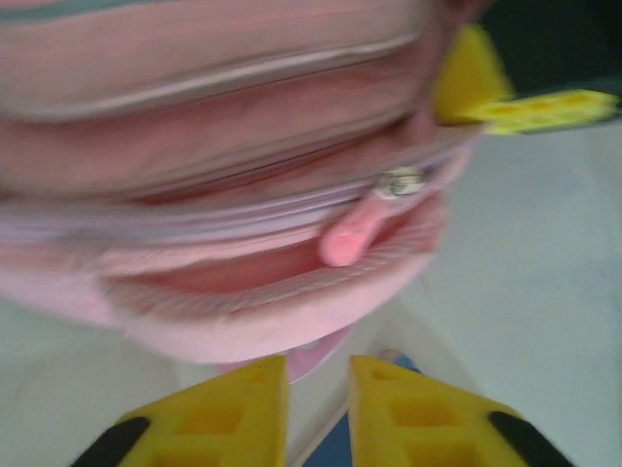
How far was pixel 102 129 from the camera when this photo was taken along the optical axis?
160 mm

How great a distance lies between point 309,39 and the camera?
0.638 ft

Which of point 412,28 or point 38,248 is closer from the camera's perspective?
point 38,248

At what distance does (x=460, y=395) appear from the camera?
70mm

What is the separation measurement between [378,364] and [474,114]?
0.119m

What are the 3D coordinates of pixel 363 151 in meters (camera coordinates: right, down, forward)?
(0.025, -0.039, 0.184)

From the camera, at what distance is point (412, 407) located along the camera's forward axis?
2.82 inches

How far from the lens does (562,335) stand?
286mm

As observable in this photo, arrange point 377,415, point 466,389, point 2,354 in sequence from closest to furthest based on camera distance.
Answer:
point 377,415, point 2,354, point 466,389

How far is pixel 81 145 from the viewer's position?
0.155 metres

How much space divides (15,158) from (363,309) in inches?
5.73

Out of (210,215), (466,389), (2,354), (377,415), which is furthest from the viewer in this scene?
(466,389)

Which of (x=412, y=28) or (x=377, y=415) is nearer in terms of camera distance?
(x=377, y=415)

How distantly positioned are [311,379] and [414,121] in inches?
5.83

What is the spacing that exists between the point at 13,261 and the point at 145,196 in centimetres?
5.0

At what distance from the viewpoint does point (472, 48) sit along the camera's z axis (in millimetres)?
148

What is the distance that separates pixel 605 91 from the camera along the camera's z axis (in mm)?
132

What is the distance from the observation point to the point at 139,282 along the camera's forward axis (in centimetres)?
13.1

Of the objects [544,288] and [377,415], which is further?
[544,288]

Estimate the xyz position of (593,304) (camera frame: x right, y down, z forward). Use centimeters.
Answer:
(22.7, 5.7, 30.6)

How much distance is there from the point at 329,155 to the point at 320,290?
74 millimetres

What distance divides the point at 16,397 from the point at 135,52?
0.544ft

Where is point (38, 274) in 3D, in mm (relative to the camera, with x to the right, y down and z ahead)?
(-94, 14, 132)
